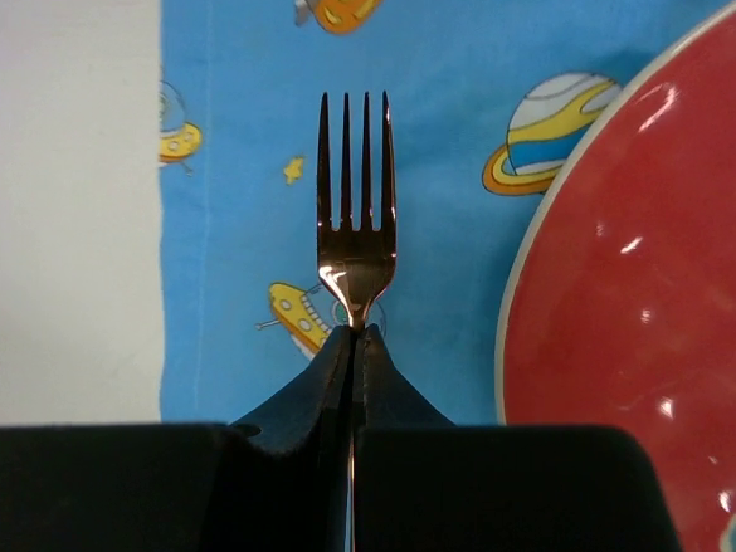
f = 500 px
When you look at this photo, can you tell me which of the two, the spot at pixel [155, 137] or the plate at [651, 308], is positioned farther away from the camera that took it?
The spot at pixel [155, 137].
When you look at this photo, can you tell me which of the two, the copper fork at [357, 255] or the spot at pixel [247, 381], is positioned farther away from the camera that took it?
The spot at pixel [247, 381].
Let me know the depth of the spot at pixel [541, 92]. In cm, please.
15.3cm.
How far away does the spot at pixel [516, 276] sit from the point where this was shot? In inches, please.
5.6in.
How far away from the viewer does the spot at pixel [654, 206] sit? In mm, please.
131mm.
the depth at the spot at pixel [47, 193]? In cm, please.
27.1cm.
